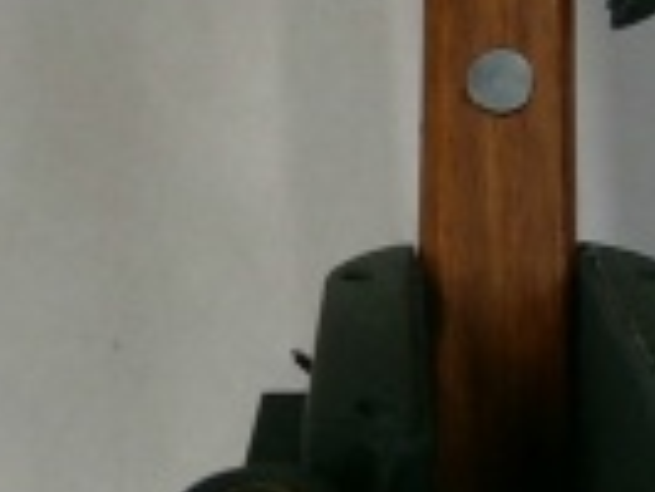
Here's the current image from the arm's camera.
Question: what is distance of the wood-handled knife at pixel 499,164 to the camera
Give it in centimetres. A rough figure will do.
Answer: 9

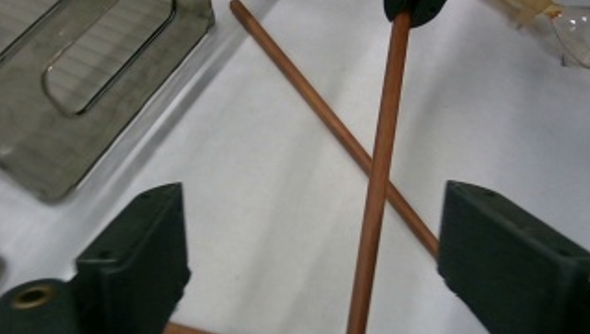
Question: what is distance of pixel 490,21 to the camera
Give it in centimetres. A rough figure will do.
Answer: 25

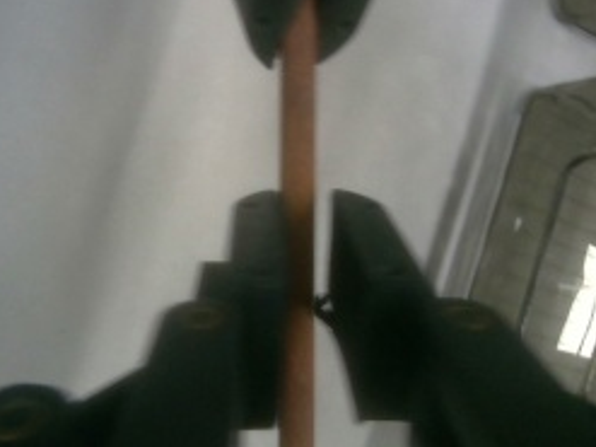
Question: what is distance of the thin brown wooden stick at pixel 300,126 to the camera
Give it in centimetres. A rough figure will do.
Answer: 9

